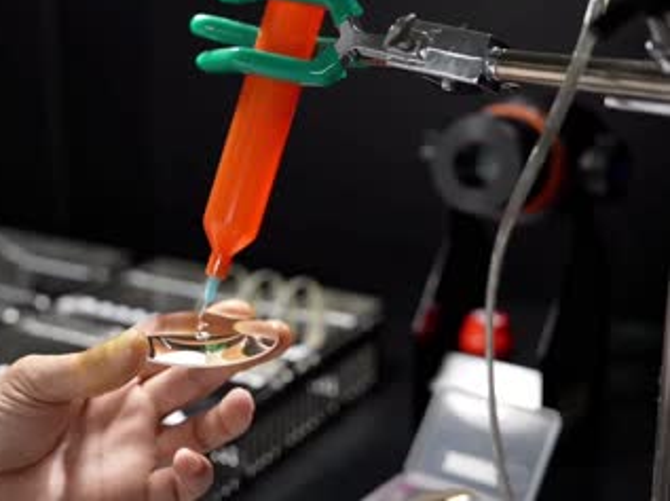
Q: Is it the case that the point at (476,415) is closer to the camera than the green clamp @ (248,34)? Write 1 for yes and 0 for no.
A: 0
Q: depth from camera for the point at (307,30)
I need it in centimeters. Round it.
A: 71 centimeters.
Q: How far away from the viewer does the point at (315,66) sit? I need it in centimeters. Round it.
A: 70 centimeters.
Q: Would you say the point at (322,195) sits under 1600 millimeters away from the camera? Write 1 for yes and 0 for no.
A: 1
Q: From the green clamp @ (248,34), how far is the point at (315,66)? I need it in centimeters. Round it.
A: 3 centimeters.
